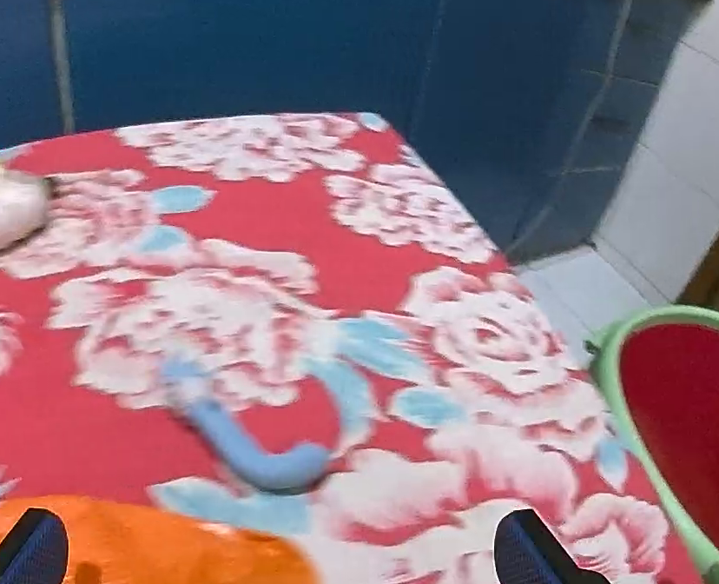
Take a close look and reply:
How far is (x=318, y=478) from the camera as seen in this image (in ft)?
0.643

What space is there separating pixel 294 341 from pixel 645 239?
4.237 feet

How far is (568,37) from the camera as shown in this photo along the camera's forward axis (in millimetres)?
809

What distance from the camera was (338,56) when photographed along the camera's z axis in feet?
2.036

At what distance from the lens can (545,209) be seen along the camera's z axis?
1.135 meters

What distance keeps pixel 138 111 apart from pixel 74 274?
0.345m

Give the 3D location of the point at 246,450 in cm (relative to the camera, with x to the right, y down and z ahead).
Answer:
(-4.0, 5.6, 18.3)

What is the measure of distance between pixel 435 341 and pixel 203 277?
0.396 feet

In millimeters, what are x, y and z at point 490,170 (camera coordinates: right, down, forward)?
(238, -221, 939)

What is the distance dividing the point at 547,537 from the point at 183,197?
0.285m

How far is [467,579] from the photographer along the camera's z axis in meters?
0.176

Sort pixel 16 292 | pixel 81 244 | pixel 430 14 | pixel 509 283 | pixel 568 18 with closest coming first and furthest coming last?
1. pixel 16 292
2. pixel 81 244
3. pixel 509 283
4. pixel 430 14
5. pixel 568 18

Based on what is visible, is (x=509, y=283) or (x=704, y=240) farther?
(x=704, y=240)

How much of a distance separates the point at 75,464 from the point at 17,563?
0.117m

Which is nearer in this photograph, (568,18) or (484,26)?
(484,26)

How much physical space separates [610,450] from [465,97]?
0.667 meters

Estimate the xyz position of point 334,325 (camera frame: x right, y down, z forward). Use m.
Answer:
(-0.012, 0.016, 0.258)

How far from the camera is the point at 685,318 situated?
1.221 ft

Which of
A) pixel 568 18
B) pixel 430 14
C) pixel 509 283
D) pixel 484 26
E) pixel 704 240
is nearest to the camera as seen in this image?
pixel 509 283

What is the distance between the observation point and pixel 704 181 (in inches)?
42.29

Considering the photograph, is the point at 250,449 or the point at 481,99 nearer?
the point at 250,449

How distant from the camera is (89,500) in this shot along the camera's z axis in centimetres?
15.3

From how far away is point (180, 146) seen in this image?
364 mm
